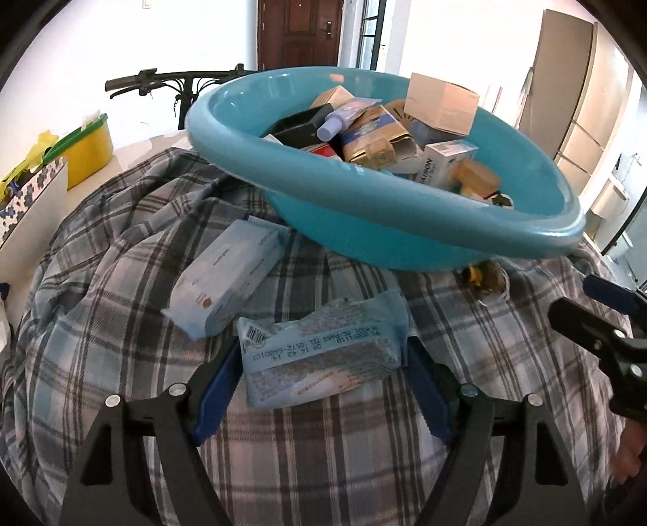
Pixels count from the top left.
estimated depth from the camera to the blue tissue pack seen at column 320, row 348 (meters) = 0.10
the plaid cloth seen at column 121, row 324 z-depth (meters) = 0.12
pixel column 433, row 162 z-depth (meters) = 0.20
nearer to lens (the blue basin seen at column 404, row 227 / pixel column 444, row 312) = blue basin seen at column 404, row 227
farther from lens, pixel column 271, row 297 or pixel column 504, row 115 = pixel column 504, row 115
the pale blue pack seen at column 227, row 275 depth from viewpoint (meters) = 0.14
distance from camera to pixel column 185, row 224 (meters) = 0.16
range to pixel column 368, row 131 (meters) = 0.17
